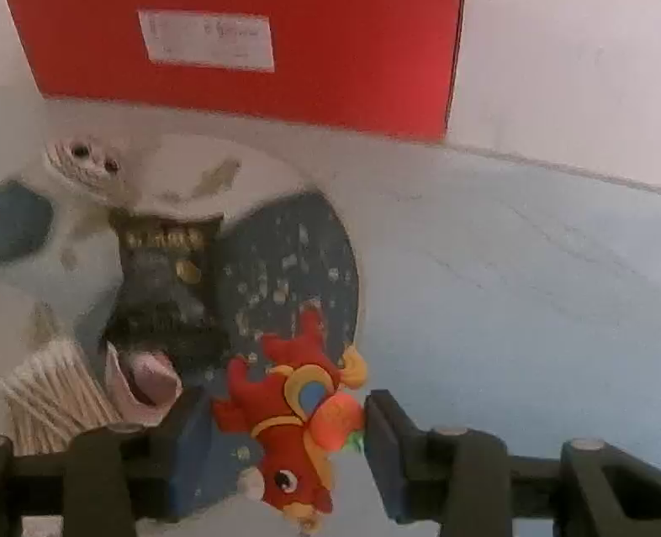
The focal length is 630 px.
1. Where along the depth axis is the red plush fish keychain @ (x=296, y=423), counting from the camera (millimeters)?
134
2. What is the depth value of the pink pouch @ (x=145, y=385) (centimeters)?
24.0
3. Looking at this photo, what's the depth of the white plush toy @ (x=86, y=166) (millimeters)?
303
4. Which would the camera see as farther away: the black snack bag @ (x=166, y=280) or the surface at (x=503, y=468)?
black snack bag @ (x=166, y=280)
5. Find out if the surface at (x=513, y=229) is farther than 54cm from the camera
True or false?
False
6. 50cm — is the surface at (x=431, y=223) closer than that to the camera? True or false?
True
